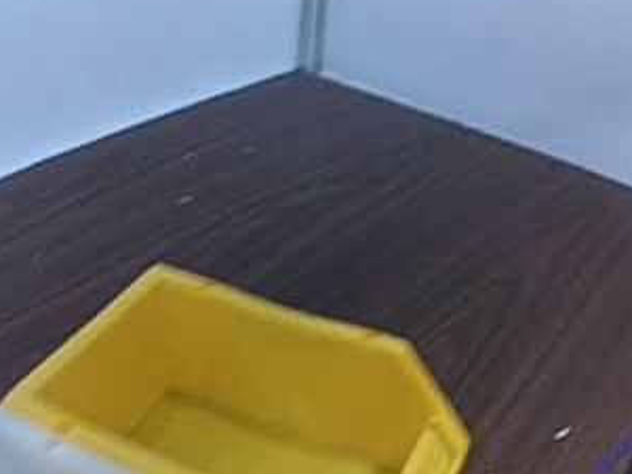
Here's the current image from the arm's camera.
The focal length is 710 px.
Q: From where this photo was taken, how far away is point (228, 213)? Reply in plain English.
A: As far as I can tell, point (228, 213) is 577 mm from the camera.
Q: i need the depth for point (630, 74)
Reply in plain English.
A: The range from the camera to point (630, 74) is 671 mm.
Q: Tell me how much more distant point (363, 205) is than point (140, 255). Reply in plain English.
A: The depth gap between point (140, 255) and the farther point (363, 205) is 79 mm.
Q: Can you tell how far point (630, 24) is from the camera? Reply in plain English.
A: Point (630, 24) sits 651 mm from the camera.
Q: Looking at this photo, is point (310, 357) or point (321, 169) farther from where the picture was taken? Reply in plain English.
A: Depth comparison of point (310, 357) and point (321, 169): the farther is point (321, 169).
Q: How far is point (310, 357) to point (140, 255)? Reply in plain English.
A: Point (310, 357) and point (140, 255) are 224 mm apart.
